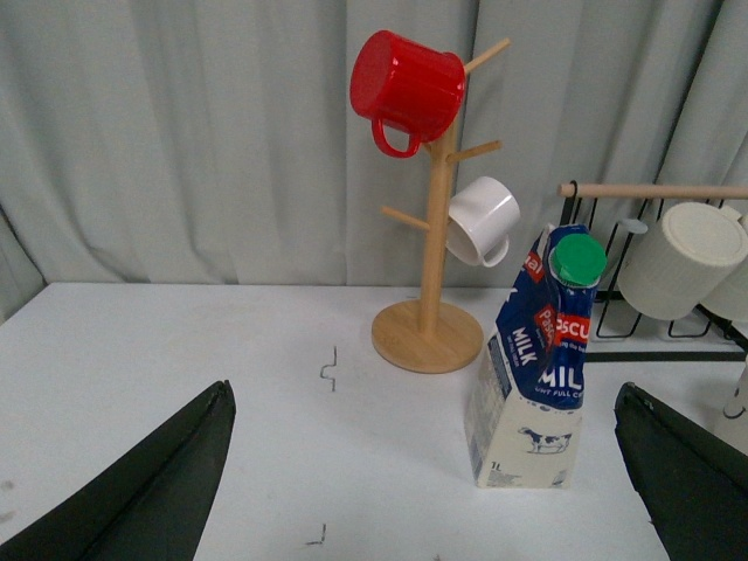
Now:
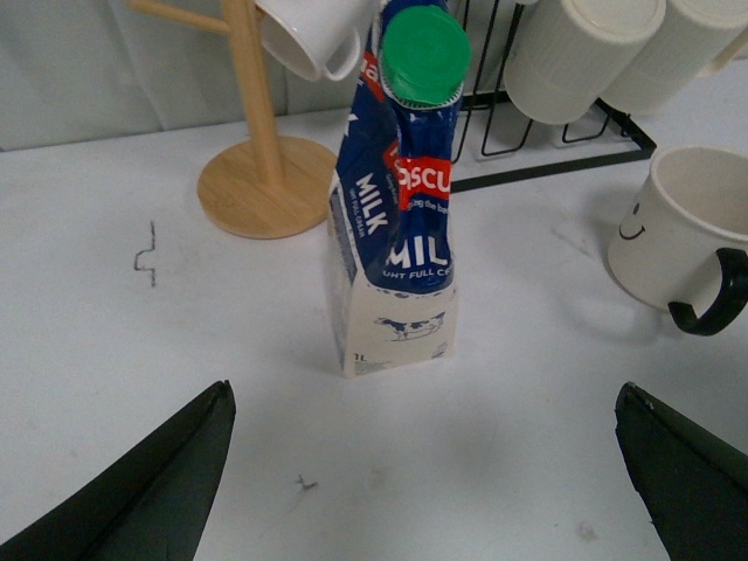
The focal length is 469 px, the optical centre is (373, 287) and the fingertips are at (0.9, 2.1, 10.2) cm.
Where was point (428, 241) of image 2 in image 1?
[569, 371]
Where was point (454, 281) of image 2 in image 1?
[582, 406]
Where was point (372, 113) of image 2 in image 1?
[529, 289]
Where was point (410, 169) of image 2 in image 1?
[563, 321]
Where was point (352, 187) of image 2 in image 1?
[509, 335]
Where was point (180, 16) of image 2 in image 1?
[405, 219]
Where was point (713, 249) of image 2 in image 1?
out of view
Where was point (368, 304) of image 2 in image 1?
[517, 414]
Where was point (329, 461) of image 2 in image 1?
[461, 549]
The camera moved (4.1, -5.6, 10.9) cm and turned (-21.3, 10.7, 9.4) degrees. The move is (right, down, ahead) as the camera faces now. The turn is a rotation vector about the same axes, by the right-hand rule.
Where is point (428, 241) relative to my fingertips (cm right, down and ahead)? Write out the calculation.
Same point in image 1: (569, 371)
Lens distortion: small
With the camera's turn undone = (569, 371) rotated by (21.3, -10.7, -9.4) degrees = (470, 170)
Parallax in y = 170 − 241 = -71 px
Pixels from centre = 170 − 287 = -117 px
Depth = (focal length × move down − pixels from centre × move ahead) / parallax = (469 × (-5.6) − (-117) × 10.9) / (-71) = (-2626.4 − (-1275.3)) / (-71) = -1351.1 / (-71) = 19.0 cm
Right of the camera = (x − centre x) × depth / focal length = (428 − 373) × 19.0 / 469 = 2.2 cm
Down from the camera = (y − centre y) × depth / focal length = (241 − 287) × 19.0 / 469 = -1.9 cm
Offset = (right, down, depth) − fingertips = (2.2, -1.9, 19.0) − (0.9, 2.1, 10.2) = (1.3, -4.0, 8.8) cm
Would closing now pinch that exact spot? no
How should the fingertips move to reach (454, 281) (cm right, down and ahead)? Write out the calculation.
Same point in image 1: (582, 406)
Lens distortion: small
With the camera's turn undone = (582, 406) rotated by (21.3, -10.7, -9.4) degrees = (483, 201)
Parallax in y = 201 − 281 = -80 px
Pixels from centre = 201 − 287 = -86 px
Depth = (focal length × move down − pixels from centre × move ahead) / parallax = (469 × (-5.6) − (-86) × 10.9) / (-80) = (-2626.4 − (-937.4)) / (-80) = -1689 / (-80) = 21.1 cm
Right of the camera = (x − centre x) × depth / focal length = (454 − 373) × 21.1 / 469 = 3.6 cm
Down from the camera = (y − centre y) × depth / focal length = (281 − 287) × 21.1 / 469 = -0.3 cm
Offset = (right, down, depth) − fingertips = (3.6, -0.3, 21.1) − (0.9, 2.1, 10.2) = (2.7, -2.4, 10.9) cm
Would closing now pinch that exact spot? no
